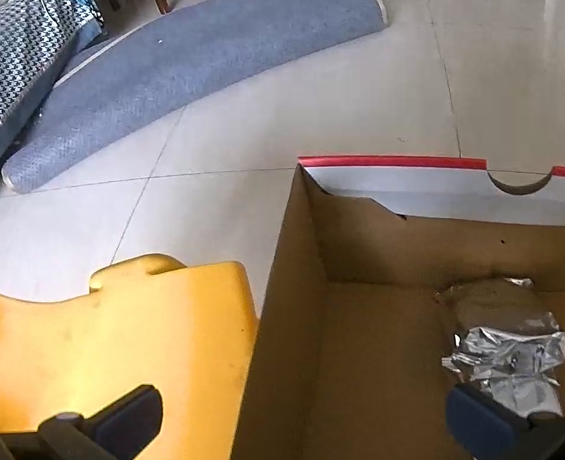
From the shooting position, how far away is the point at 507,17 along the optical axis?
1046 mm

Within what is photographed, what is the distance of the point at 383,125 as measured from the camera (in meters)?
0.813

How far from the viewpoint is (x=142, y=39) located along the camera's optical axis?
3.834 feet

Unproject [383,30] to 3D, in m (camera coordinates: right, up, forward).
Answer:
(0.259, 0.538, 1.063)

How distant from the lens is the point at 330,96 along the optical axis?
35.57 inches

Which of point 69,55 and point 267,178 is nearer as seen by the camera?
point 267,178

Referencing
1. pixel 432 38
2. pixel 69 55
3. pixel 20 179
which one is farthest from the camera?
pixel 69 55

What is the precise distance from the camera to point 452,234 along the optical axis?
9.52 inches

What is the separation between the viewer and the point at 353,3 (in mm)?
987

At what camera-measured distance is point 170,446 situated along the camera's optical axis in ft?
0.858

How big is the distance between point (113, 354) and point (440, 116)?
731mm

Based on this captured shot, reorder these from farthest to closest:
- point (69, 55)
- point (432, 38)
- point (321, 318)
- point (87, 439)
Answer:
point (69, 55) → point (432, 38) → point (321, 318) → point (87, 439)

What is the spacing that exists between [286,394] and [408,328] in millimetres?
109

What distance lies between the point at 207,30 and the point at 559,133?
2.845 ft

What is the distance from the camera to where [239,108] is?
0.940 metres

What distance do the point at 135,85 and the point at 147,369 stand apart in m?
0.824

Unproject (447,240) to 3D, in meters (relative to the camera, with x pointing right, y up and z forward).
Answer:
(0.098, -0.005, 0.248)

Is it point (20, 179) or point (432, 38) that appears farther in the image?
point (432, 38)

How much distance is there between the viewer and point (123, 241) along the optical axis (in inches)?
30.26

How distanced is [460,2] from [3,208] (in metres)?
1.405

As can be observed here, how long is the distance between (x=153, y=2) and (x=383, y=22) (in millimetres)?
1105

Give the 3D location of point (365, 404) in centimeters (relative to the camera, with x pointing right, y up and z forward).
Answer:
(5.1, -10.7, 25.2)
